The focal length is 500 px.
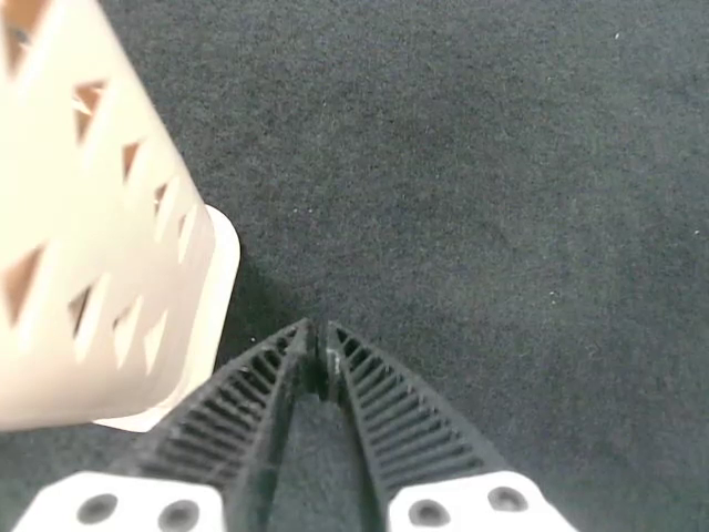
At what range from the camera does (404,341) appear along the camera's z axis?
0.162m

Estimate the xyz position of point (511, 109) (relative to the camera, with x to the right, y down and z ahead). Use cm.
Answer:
(5.6, -6.0, 19.0)

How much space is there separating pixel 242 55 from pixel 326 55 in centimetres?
3.1

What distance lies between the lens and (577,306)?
17.0cm

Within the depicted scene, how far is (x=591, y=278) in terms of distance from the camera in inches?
6.81

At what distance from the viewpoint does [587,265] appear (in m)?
0.174

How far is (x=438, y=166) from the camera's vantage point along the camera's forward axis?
0.592ft

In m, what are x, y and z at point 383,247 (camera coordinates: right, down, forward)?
(0.007, -0.006, 0.170)

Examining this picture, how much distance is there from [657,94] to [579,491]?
0.151 meters

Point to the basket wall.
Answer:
[90,255]

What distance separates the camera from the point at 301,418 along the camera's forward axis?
15.1cm

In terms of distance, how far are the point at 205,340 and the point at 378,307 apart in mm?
55

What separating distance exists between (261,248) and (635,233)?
0.432ft

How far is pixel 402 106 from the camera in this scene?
0.610 ft

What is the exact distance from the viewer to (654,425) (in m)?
0.161
